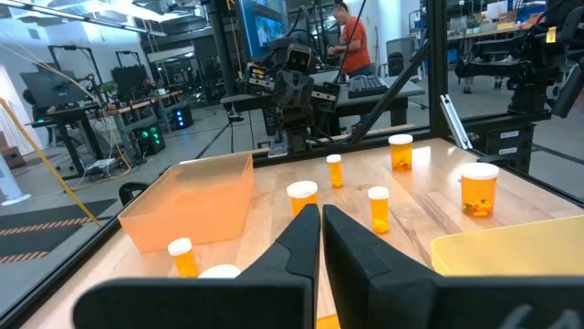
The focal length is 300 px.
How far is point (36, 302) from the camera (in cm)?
37.6
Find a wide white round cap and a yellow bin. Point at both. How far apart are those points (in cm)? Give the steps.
Wide white round cap: pixel (179, 247), depth ≈ 34.4 cm
Yellow bin: pixel (536, 248), depth ≈ 27.4 cm
Difference across the image ≈ 36.1 cm
Depth difference = 34.4 − 27.4 = 7.0 cm
Straight-line distance = √(difference across the image² + depth difference²) = √(36.1² + 7.0²) = 36.8 cm
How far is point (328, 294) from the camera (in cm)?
31.8
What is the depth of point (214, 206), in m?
0.43
